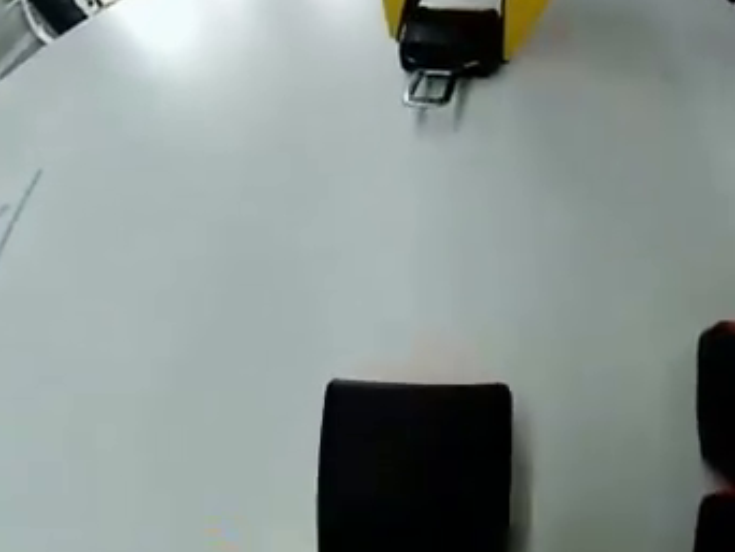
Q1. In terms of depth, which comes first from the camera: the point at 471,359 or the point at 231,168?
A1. The point at 471,359.

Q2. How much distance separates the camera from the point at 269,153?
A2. Approximately 0.218 meters.

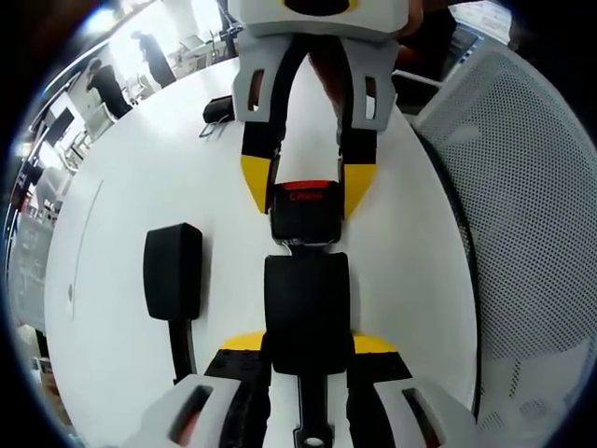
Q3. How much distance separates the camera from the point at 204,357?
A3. Approximately 0.119 meters.

